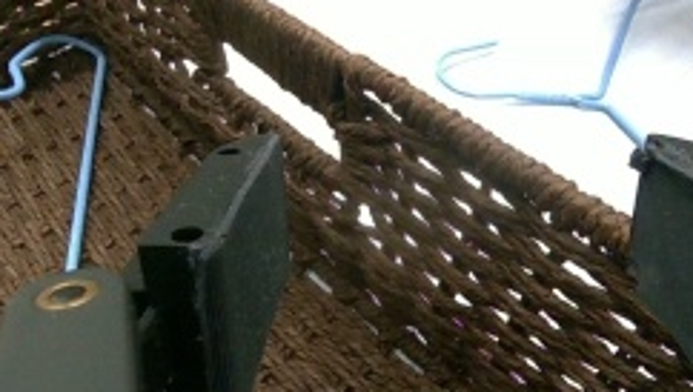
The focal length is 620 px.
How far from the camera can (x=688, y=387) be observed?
137mm

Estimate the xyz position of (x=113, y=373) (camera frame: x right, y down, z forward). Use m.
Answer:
(-0.024, 0.018, 0.065)

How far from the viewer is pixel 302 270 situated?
0.895ft

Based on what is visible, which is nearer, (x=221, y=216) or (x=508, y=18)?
(x=221, y=216)

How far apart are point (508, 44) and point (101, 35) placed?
0.24 m

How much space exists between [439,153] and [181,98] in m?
0.16

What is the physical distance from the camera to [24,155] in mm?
329

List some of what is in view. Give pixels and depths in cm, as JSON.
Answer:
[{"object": "basket wall", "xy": [459, 218], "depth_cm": 18.2}]

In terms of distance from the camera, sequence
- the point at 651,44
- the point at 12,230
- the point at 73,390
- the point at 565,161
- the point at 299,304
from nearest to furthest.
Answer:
the point at 73,390, the point at 299,304, the point at 12,230, the point at 565,161, the point at 651,44

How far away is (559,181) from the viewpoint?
14.7 centimetres

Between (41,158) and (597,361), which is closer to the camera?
(597,361)

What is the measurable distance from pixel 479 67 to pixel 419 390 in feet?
0.72

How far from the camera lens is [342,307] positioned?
0.850ft

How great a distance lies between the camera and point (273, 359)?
0.24 m

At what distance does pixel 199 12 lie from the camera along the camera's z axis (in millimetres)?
254

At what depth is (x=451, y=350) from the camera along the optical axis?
216 millimetres

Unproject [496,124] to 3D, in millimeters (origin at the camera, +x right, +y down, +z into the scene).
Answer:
(84, -40, 341)

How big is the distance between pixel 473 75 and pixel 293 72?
18.5cm
